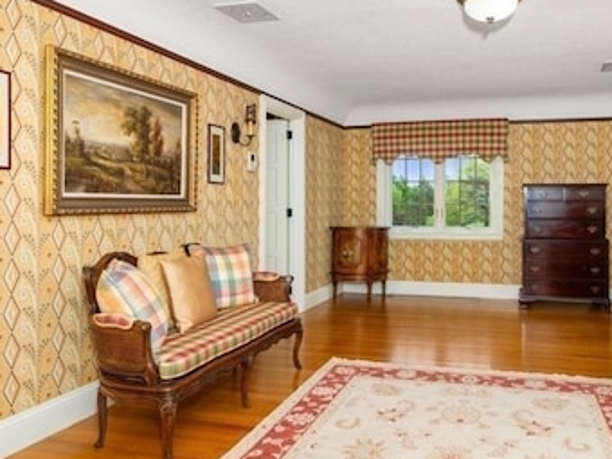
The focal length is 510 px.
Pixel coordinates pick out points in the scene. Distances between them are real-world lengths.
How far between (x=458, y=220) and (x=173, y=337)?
4412 millimetres

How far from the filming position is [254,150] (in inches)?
186

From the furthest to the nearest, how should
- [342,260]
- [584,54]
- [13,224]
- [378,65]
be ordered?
1. [342,260]
2. [378,65]
3. [584,54]
4. [13,224]

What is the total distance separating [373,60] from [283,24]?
43.7 inches

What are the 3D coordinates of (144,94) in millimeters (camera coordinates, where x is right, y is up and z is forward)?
(-975, 859, 3442)

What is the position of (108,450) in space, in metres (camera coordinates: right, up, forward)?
(-0.91, -1.06, 2.74)

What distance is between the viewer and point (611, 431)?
2.42 meters

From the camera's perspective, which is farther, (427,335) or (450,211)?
(450,211)

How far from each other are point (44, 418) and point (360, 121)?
16.0ft

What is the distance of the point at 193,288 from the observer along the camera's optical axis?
3.17 m

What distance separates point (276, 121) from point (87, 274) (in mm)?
3180

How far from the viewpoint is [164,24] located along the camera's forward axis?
3.51 m

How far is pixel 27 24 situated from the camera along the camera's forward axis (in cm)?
277

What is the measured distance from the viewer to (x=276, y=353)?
4211 mm

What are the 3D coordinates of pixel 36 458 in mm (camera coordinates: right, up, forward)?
(-1208, -1056, 2717)

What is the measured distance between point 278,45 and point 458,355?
112 inches

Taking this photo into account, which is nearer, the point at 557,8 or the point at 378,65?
the point at 557,8

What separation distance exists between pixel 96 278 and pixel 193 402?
97cm

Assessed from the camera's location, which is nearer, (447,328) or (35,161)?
(35,161)

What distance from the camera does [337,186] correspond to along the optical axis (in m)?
6.76

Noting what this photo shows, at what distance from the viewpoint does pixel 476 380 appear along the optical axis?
3.27 m

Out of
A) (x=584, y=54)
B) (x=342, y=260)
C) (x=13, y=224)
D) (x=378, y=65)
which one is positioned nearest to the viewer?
(x=13, y=224)

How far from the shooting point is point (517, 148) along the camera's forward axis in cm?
595
